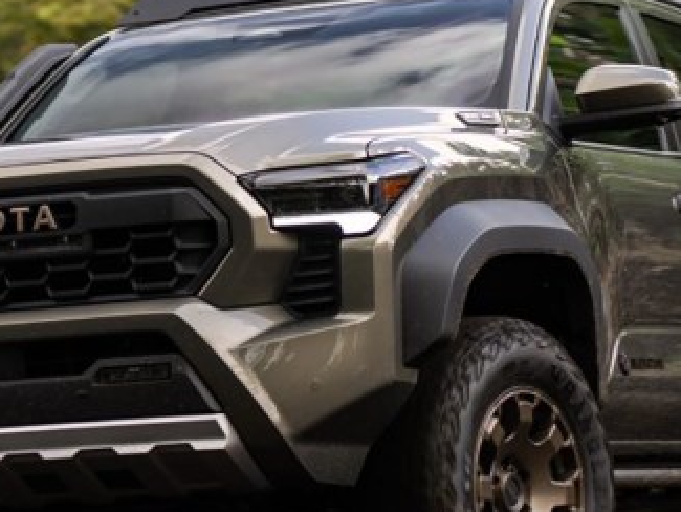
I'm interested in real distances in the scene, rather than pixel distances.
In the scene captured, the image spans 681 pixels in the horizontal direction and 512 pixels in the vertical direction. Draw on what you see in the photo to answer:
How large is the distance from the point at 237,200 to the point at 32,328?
0.57m

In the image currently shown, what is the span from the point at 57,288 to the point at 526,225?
1.22 m

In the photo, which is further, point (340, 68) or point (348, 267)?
point (340, 68)

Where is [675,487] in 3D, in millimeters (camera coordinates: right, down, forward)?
(969, 669, 7513)

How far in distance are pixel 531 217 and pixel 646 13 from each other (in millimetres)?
1855

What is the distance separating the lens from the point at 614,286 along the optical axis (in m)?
7.14

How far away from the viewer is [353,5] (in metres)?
7.60

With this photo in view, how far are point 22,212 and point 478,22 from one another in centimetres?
177

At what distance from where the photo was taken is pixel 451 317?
6.11 meters

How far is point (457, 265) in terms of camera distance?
20.2 ft

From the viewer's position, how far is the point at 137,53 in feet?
25.5

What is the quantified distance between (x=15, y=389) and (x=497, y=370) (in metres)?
1.18

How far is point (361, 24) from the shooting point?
7.43 m

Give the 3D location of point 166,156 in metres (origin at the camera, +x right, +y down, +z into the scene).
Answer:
(-0.41, -0.23, 6.06)

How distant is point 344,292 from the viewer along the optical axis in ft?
19.7

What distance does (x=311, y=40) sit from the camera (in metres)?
7.41

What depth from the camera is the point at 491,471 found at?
21.0ft

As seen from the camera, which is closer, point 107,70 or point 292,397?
point 292,397

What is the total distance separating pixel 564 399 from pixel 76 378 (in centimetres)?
135

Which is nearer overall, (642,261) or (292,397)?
(292,397)

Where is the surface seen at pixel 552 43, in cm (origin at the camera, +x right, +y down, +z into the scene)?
(60, -60, 733)
